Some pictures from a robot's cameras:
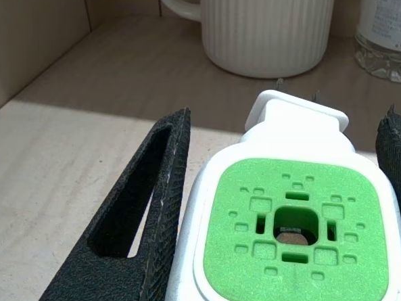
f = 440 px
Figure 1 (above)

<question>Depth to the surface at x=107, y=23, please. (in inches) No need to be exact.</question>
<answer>~15 inches</answer>
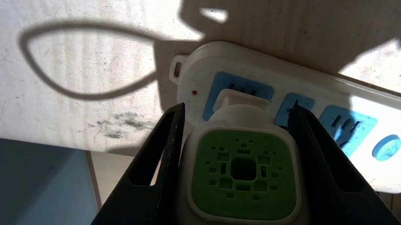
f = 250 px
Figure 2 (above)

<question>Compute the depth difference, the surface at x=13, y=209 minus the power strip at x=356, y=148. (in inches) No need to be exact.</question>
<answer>~28 inches</answer>
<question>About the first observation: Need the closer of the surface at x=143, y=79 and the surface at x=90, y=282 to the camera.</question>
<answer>the surface at x=90, y=282</answer>
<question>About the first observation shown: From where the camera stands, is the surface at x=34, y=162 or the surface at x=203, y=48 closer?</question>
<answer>the surface at x=34, y=162</answer>
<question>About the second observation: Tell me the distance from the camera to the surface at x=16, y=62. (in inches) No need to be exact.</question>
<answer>~7 inches</answer>
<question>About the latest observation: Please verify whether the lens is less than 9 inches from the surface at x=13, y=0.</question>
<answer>yes</answer>
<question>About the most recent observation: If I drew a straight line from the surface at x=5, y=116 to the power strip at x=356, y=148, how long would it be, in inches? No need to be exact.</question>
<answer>~11 inches</answer>
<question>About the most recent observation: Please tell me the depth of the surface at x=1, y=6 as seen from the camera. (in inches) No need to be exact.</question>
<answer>~7 inches</answer>
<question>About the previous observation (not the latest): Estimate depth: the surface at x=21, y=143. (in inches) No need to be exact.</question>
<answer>~10 inches</answer>
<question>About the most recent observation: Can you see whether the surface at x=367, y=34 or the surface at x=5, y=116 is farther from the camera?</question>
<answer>the surface at x=5, y=116</answer>
